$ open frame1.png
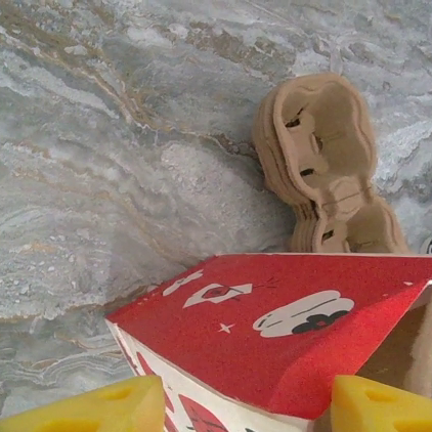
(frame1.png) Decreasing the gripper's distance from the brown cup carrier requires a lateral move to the right.
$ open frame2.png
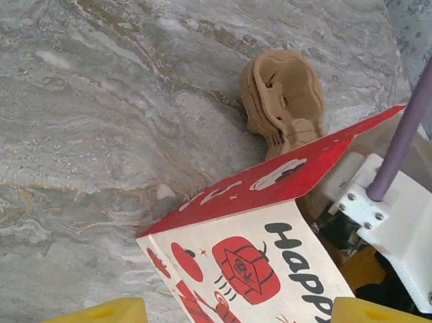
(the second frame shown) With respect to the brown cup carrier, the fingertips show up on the left side of the frame.
